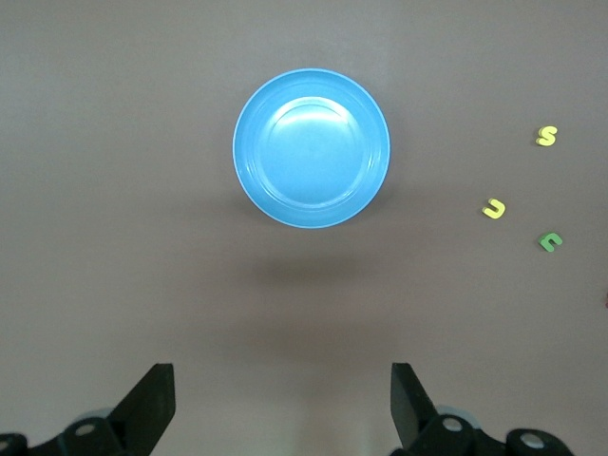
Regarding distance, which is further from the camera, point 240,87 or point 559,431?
point 559,431

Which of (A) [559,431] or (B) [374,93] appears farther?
(A) [559,431]

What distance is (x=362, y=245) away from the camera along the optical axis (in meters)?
0.52

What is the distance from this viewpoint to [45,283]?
548 mm

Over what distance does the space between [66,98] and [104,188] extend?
0.12 m

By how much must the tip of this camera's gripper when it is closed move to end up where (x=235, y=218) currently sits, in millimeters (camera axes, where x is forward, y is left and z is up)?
(349, 90, 82)

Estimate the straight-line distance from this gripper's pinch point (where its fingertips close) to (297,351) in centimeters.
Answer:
42.0

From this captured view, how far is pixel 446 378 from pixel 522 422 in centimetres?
15.4

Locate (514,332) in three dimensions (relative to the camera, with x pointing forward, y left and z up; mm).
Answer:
(550, -312, -150)

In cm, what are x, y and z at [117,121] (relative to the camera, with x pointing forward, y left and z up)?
(48.2, 25.0, 14.7)

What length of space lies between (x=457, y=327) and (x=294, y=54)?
0.45 metres

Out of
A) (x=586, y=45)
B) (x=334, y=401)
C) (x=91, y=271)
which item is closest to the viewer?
(x=586, y=45)

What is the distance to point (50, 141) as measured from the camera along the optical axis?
1.612 ft

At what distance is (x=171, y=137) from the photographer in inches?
19.15

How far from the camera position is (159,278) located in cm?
54.1

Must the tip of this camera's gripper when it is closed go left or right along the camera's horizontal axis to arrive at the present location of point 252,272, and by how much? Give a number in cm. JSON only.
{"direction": "left", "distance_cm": 6.9}

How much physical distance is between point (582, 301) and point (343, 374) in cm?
37.0

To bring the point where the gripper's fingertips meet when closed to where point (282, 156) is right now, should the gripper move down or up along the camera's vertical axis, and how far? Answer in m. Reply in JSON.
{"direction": "up", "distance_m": 0.162}

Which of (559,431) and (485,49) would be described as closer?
(485,49)

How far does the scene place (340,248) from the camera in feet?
1.71

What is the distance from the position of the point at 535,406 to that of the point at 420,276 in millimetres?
299

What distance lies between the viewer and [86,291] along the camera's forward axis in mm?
549

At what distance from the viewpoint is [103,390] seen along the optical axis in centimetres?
59.7

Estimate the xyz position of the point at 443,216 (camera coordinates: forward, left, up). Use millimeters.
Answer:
(506, -188, 22)

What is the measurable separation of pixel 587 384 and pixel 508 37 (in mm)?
528

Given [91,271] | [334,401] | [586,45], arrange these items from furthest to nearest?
[334,401] → [91,271] → [586,45]

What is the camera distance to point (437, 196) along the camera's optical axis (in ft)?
1.64
